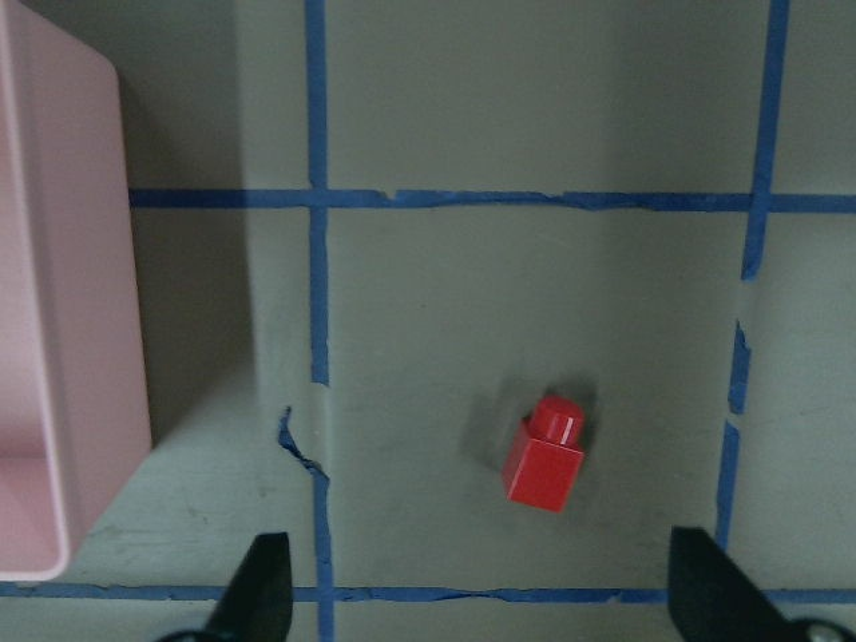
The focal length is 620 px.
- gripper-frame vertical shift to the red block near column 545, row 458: 3.4 cm down
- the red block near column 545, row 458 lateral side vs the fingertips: Right
